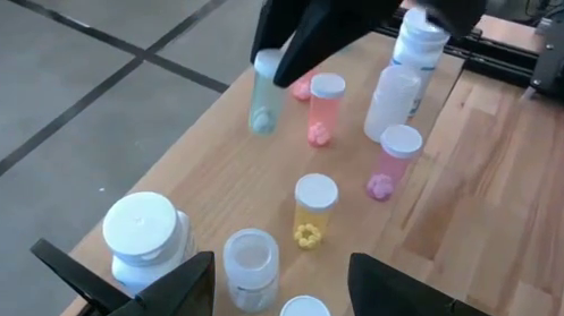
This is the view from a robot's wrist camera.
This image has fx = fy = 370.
> Find which of the large white bottle seen at (142,231) and the white cap seen at (268,62) is closer to the robot's fingertips.
I'd say the large white bottle.
